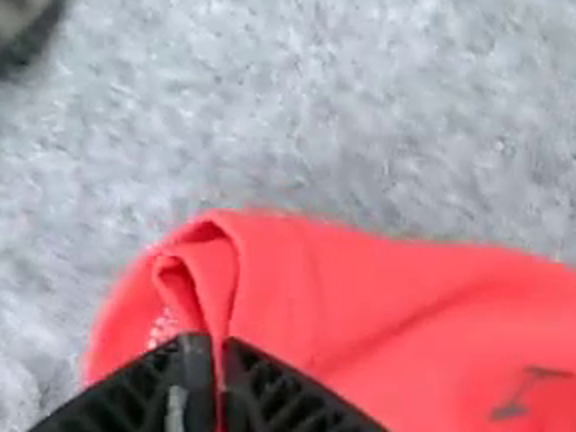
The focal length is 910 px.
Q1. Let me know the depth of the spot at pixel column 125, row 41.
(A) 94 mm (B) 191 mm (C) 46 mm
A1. (B)

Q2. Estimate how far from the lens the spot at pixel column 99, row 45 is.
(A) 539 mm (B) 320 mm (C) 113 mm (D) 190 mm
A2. (D)

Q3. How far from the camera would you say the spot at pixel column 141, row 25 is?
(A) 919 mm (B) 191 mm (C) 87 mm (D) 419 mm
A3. (B)

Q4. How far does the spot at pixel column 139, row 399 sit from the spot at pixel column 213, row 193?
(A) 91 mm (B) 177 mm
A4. (A)

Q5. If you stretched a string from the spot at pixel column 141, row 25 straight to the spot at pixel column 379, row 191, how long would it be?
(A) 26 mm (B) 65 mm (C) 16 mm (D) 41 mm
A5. (B)

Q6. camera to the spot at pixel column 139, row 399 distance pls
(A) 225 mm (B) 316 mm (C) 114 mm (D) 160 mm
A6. (C)

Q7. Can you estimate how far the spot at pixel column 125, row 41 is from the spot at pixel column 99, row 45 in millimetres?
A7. 6 mm.

